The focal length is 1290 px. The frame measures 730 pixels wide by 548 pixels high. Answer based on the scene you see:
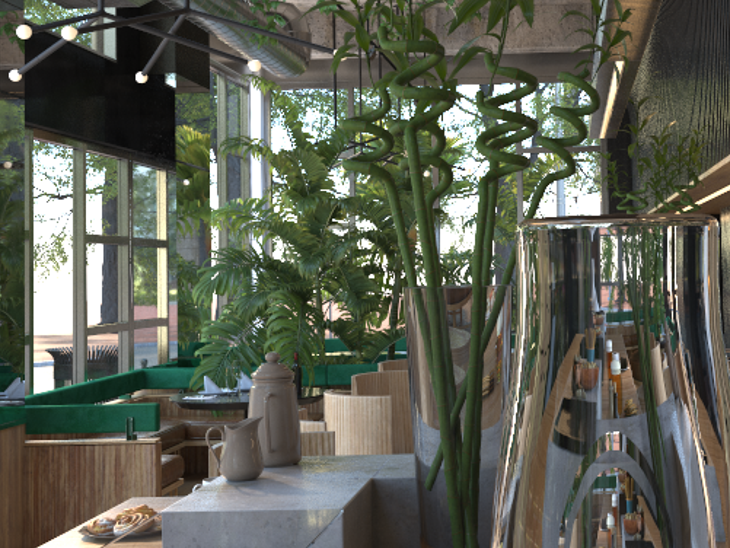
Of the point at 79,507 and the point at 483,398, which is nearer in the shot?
the point at 483,398

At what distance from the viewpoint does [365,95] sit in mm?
15022

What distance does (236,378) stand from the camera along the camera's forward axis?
9.10m

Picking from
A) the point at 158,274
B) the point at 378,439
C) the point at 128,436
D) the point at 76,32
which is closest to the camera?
the point at 378,439

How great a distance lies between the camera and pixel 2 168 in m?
7.75

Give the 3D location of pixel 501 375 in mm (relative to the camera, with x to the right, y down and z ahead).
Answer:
(244, 180, 2304)

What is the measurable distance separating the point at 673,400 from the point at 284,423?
91.7 inches

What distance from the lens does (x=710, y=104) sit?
624 cm

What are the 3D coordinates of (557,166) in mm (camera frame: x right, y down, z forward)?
(2199, -1226, 14677)

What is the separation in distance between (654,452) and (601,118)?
587cm

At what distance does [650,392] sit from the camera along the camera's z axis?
0.45 meters

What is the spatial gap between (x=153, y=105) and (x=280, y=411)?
8572 mm

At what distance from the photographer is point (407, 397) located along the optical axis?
6.29 meters

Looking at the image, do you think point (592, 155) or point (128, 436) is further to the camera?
point (592, 155)

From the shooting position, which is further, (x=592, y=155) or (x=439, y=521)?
(x=592, y=155)

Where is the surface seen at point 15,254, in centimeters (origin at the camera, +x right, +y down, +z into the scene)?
(-202, -13, 792)

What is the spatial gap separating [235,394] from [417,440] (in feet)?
22.5

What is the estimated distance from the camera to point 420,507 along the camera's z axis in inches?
92.1

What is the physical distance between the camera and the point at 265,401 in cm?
269

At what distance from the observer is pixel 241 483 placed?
2.56 meters

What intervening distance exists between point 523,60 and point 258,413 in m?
12.4

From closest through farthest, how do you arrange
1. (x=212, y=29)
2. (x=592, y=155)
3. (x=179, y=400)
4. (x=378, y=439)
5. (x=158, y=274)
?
(x=378, y=439), (x=179, y=400), (x=212, y=29), (x=158, y=274), (x=592, y=155)

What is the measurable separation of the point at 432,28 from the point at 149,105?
13.5ft
